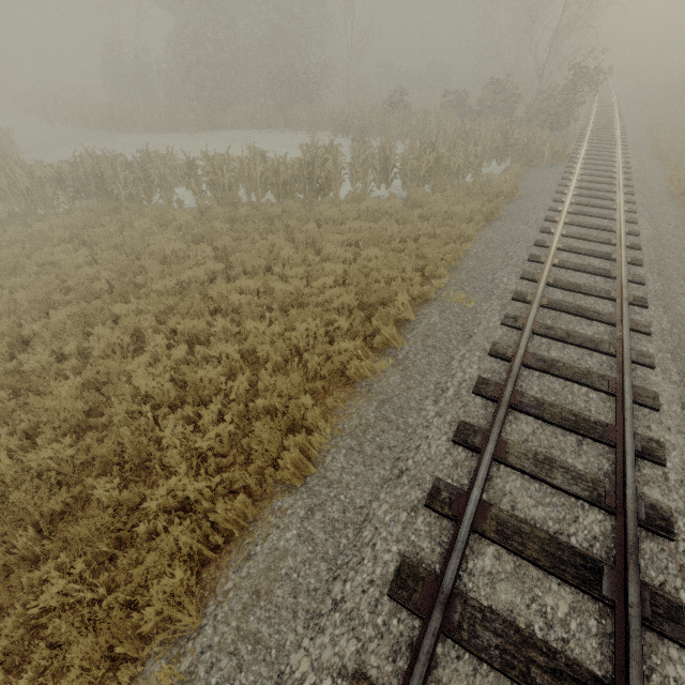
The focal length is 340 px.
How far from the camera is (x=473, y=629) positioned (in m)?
3.20

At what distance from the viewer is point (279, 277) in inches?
374

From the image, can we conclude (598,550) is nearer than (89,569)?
Yes

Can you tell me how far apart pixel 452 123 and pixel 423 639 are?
24.0 m

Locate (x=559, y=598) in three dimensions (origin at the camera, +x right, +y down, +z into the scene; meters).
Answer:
(2.16, 2.56, 3.42)

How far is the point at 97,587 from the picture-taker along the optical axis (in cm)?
412

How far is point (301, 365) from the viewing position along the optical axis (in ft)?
20.7

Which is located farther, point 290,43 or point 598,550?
point 290,43

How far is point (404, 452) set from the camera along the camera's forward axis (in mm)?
4820

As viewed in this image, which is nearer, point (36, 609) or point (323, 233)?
point (36, 609)

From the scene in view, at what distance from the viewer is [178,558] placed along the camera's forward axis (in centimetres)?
386

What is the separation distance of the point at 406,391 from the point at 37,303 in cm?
880

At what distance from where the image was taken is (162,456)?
5.03 m

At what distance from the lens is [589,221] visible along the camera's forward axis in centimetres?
1075

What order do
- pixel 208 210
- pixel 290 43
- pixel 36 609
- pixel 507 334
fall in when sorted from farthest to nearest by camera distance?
1. pixel 290 43
2. pixel 208 210
3. pixel 507 334
4. pixel 36 609

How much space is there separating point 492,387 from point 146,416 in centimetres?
577

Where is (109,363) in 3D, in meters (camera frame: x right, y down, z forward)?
(-4.29, 0.38, 6.31)

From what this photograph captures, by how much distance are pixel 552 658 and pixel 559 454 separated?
2.30 metres

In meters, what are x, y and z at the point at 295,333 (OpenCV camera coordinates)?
(-0.93, -0.18, 6.88)

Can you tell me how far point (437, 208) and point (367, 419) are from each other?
9.67 metres

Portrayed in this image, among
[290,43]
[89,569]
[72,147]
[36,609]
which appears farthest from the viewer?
[290,43]

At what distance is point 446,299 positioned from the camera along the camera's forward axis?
310 inches
